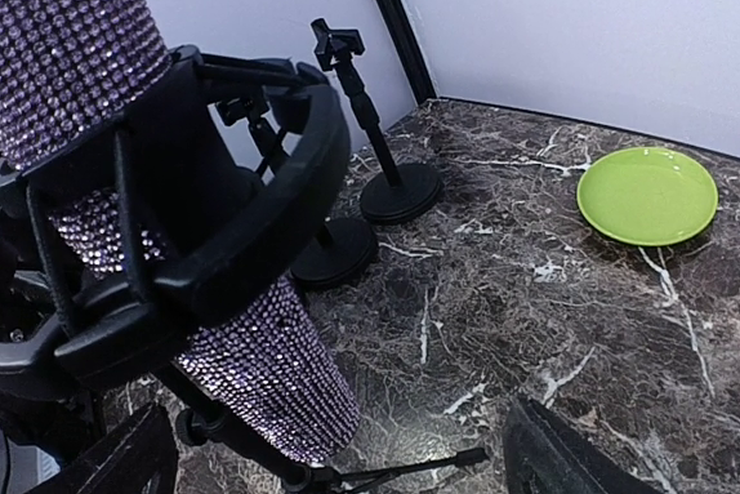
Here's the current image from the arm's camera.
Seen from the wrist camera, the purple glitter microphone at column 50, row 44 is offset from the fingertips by 4.8 centimetres left.
